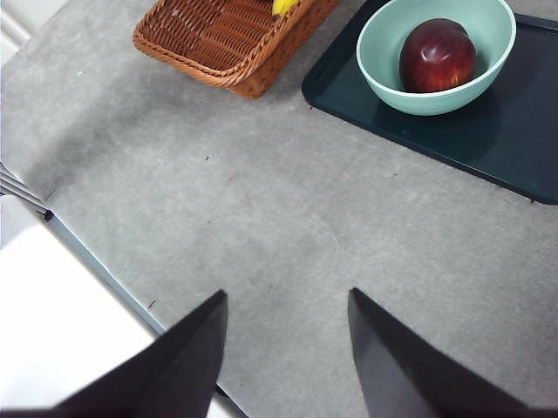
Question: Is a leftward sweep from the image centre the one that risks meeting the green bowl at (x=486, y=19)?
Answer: no

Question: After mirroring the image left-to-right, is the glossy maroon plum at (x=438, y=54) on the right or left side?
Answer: left

